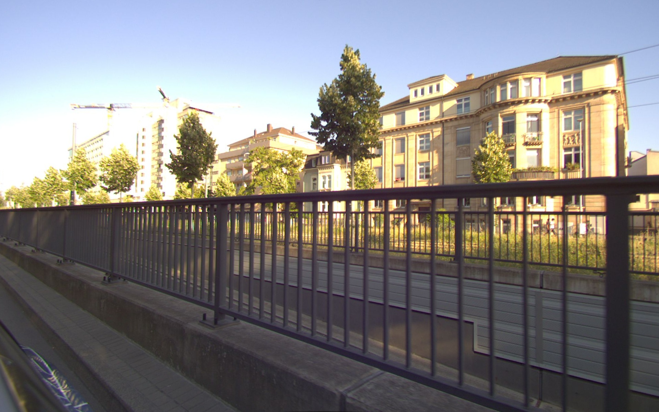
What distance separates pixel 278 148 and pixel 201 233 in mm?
52846

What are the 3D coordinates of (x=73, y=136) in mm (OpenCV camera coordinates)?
(-24020, -6306, 32749)

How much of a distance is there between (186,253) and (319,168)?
42386 mm

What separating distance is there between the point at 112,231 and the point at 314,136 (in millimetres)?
7111

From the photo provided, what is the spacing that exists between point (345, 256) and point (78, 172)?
30374mm

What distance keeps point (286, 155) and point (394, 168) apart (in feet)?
59.9

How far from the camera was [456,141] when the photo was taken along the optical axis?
41.8 meters

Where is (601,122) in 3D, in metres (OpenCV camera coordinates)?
(26.20, -7.58, 32.42)

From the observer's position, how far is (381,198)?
4897 cm

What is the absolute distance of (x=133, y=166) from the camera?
23640 millimetres

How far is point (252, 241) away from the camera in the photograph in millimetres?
12594

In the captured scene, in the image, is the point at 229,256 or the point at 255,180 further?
the point at 255,180

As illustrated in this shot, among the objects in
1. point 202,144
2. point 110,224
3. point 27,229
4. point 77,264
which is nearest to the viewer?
point 110,224

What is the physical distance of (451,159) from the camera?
4189cm

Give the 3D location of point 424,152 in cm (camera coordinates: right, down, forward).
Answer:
(1297, -657, 4446)

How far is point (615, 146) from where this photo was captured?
32378 millimetres

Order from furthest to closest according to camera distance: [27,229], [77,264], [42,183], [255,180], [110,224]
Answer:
[255,180] > [42,183] > [27,229] > [77,264] > [110,224]

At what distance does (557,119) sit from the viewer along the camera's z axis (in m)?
34.7

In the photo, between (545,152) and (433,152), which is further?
(433,152)

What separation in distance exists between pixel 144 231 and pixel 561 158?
40.4 metres

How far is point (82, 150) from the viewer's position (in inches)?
1190

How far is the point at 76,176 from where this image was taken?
29331mm

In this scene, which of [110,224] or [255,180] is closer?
[110,224]
